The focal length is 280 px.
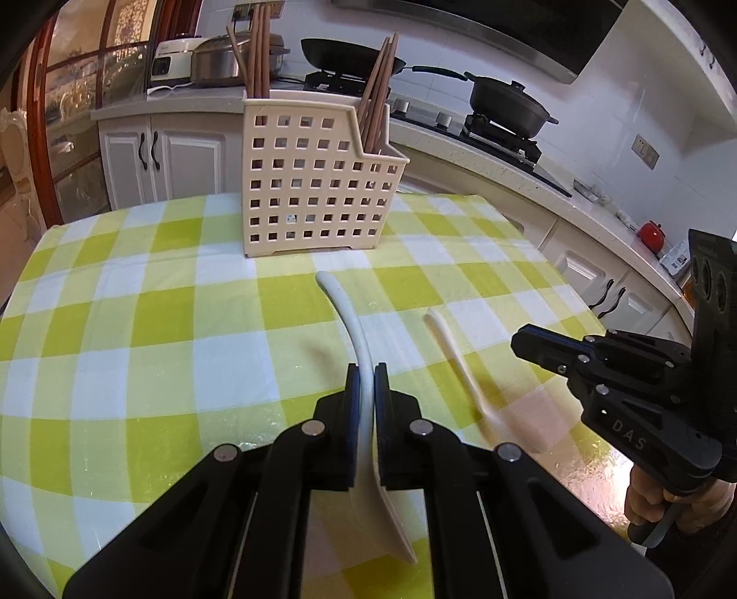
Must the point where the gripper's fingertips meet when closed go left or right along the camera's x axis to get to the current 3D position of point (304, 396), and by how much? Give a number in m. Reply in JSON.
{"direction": "left", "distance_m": 0.041}

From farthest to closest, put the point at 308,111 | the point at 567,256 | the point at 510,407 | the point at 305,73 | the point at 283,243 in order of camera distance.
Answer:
the point at 305,73
the point at 567,256
the point at 283,243
the point at 510,407
the point at 308,111

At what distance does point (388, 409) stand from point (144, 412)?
0.163m

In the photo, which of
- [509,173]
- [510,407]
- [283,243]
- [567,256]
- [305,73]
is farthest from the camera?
[305,73]

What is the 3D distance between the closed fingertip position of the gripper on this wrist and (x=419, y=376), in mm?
91

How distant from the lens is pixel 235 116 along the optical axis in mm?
505

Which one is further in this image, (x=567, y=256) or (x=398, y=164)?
(x=567, y=256)

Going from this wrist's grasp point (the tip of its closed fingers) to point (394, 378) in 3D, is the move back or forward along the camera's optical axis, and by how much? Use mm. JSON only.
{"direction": "forward", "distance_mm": 73}

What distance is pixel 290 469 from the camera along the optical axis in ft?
0.203

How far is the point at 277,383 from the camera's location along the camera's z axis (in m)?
0.178

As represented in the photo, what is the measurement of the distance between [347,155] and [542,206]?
49.7cm

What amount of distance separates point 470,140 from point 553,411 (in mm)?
586

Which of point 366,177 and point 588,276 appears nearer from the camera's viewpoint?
point 366,177

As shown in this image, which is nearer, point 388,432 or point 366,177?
point 388,432

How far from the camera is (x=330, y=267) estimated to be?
10.63 inches

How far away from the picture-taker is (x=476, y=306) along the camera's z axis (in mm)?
286

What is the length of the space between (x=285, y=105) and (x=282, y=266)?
0.144m

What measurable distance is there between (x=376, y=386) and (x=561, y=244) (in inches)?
26.22

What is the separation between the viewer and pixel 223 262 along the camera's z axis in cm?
24.1

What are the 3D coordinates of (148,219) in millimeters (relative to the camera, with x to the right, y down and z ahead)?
(-265, -101, 257)

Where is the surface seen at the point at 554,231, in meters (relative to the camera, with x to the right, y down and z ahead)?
(0.434, -0.165, 0.538)

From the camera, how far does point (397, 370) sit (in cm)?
20.9

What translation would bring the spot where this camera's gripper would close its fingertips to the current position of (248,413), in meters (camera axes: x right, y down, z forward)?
(-0.074, 0.035, 0.028)

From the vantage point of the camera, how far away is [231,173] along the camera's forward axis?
62.3 cm

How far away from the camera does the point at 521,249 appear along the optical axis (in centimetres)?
42.3

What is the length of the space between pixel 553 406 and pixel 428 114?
0.837 meters

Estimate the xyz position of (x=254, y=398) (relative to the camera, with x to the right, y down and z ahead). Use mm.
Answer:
(-73, 62, 166)
